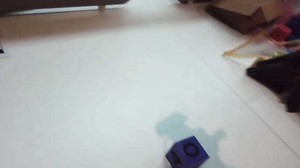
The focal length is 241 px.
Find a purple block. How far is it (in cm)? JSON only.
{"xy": [187, 153], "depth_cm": 44.5}
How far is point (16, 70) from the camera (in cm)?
53.5
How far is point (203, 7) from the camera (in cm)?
102.2
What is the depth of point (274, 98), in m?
0.72
